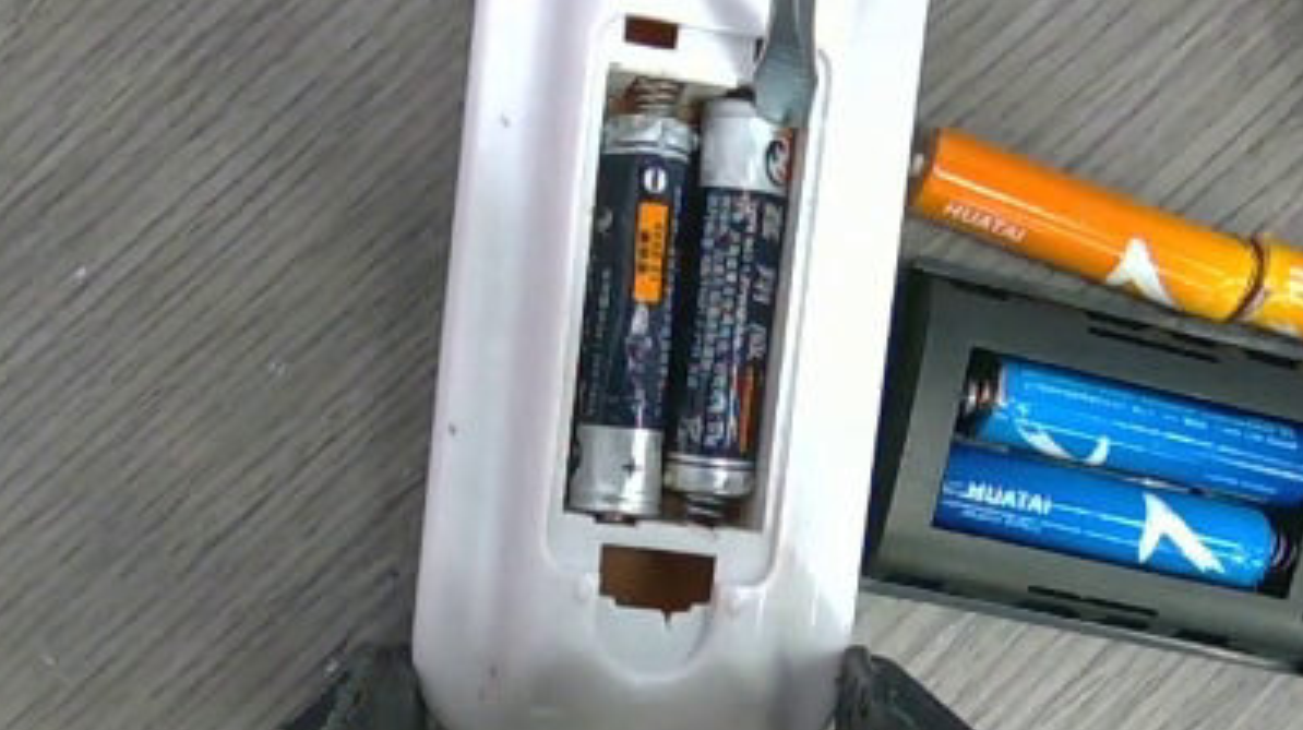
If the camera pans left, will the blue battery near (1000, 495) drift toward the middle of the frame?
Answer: no
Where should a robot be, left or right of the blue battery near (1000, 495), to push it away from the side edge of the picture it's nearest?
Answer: right
